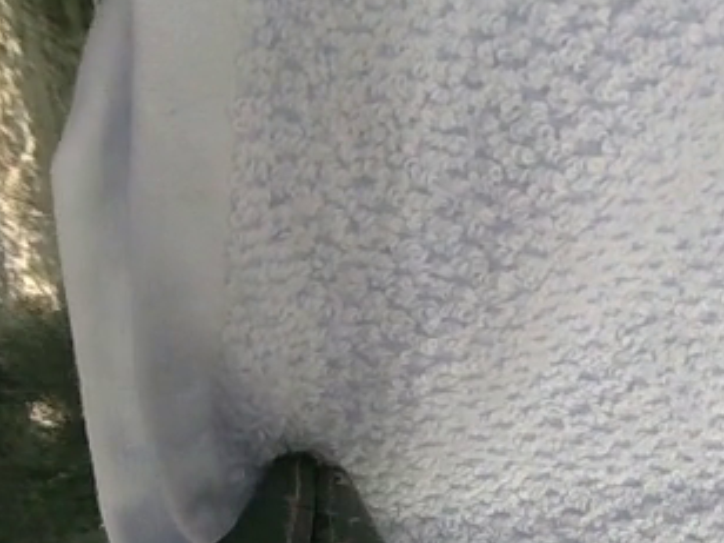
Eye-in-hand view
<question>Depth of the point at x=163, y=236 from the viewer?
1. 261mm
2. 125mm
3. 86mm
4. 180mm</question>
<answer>2</answer>
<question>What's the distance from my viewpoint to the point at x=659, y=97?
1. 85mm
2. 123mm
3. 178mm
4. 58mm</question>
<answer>2</answer>
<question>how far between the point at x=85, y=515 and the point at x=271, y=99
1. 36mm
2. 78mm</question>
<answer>2</answer>
